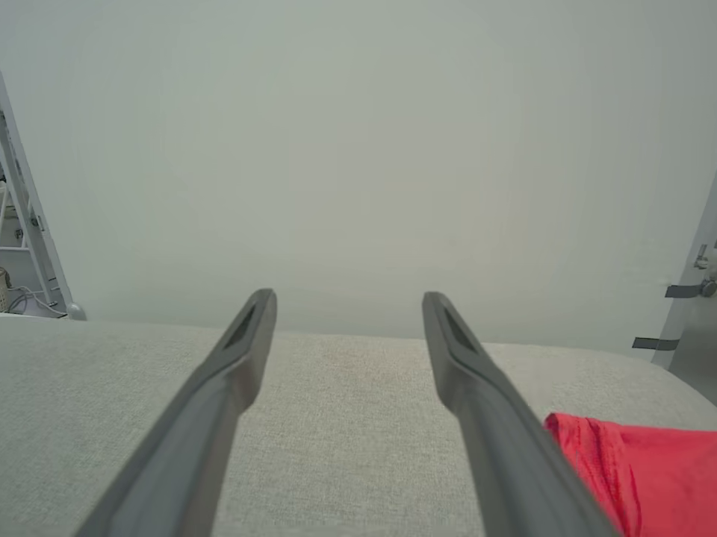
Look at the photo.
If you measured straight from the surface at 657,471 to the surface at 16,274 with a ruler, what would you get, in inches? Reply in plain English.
Measured point to point, the surface at 657,471 and the surface at 16,274 are 99.6 inches apart.
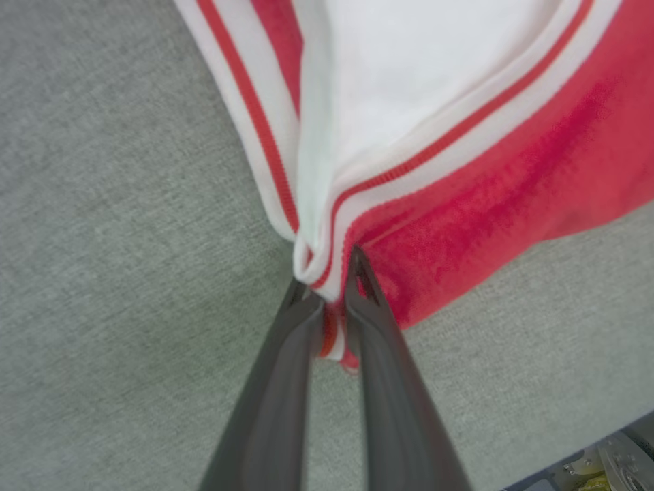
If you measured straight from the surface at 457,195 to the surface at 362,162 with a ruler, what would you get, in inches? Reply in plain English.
Measured point to point, the surface at 457,195 and the surface at 362,162 are 1.2 inches apart.
